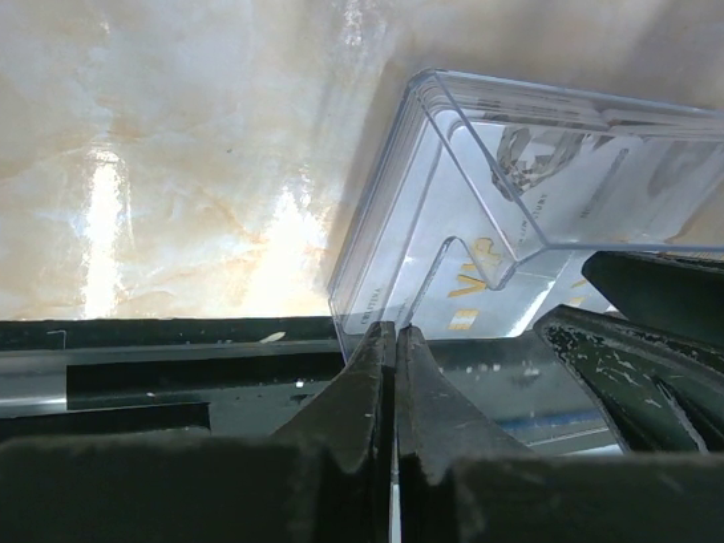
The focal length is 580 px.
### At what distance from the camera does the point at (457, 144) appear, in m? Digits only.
0.131

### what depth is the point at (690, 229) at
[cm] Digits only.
18.7

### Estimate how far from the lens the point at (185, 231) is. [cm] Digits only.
15.8

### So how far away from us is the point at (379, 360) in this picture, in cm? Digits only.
11.4

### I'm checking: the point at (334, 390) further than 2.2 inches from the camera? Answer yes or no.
yes

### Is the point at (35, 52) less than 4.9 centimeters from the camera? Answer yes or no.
no

